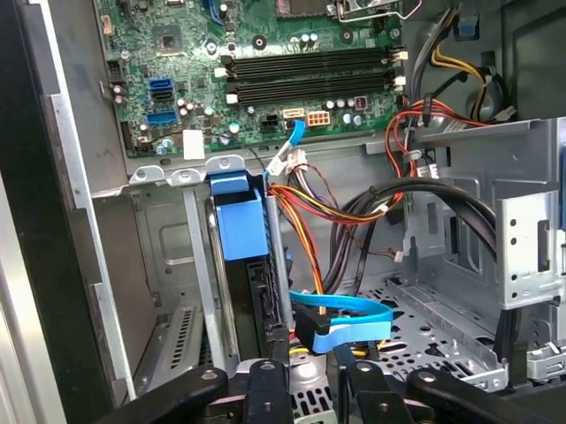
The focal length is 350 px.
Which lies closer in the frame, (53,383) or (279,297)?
(53,383)

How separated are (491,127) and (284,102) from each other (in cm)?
15.9

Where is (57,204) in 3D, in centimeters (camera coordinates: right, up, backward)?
(-8.8, 0.5, -13.6)

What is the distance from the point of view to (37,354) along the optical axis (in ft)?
1.039

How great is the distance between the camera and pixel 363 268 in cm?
33.9

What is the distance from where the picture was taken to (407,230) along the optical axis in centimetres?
29.2

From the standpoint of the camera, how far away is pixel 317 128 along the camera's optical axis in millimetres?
311

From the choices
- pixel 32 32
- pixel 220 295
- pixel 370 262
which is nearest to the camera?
pixel 32 32

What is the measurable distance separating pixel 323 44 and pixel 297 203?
0.481ft

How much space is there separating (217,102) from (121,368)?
8.45 inches

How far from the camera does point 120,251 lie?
0.251 m

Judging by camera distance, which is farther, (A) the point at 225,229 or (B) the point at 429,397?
(A) the point at 225,229

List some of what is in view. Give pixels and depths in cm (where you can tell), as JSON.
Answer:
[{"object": "blue flat cable", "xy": [354, 321]}, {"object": "disk", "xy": [252, 291], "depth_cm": 17.7}]

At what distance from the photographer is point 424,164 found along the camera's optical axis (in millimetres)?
299

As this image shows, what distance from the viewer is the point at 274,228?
179mm

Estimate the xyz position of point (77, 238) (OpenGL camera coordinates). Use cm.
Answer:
(-8.4, -0.9, -14.2)

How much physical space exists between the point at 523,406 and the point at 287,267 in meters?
0.190

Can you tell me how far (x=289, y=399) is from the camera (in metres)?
0.091
